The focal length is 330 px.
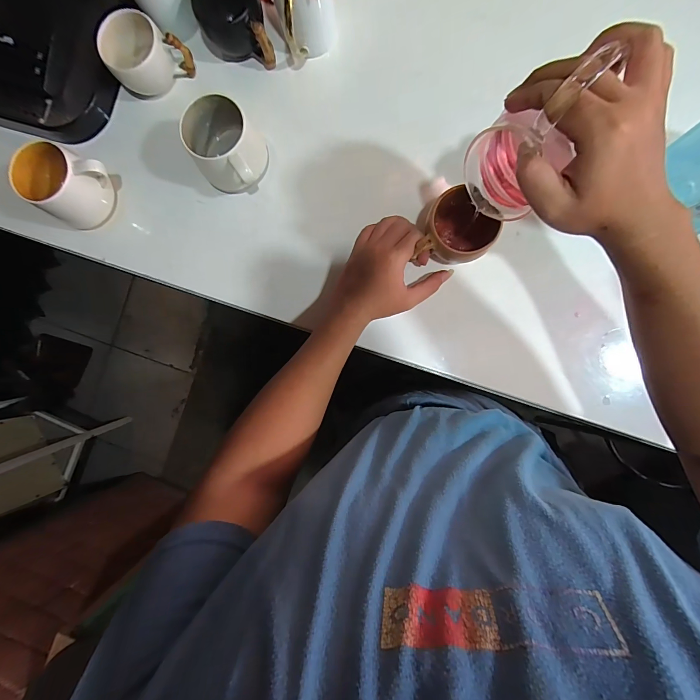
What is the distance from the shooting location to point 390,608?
16.0cm

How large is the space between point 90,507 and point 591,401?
153.1 cm

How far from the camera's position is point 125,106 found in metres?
0.470

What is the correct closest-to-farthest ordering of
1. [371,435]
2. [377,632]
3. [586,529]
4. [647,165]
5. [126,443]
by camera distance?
[377,632], [586,529], [647,165], [371,435], [126,443]

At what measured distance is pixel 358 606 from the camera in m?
0.161

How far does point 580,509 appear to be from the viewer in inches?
8.31

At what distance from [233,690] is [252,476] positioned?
0.165 metres

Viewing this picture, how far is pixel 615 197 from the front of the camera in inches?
9.13

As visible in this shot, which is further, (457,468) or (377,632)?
(457,468)

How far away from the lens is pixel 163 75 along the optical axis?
0.442 m

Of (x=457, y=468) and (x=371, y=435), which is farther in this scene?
(x=371, y=435)

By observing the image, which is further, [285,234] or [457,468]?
[285,234]

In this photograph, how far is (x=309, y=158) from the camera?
0.441m

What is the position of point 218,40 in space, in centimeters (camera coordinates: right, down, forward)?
(-16.9, -39.7, 42.9)

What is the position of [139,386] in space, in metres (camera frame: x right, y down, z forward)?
(-0.905, 0.158, 1.442)

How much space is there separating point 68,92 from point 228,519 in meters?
0.583

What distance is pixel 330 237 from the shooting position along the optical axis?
441mm

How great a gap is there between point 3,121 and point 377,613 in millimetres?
729

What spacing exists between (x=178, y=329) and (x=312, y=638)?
139.3 centimetres

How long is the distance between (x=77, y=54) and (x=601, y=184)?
0.633 m

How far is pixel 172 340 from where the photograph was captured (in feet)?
4.430

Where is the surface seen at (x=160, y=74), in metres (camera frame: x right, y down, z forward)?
(-0.248, -0.360, 0.439)

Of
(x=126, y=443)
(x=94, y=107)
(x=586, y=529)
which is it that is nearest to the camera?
(x=586, y=529)
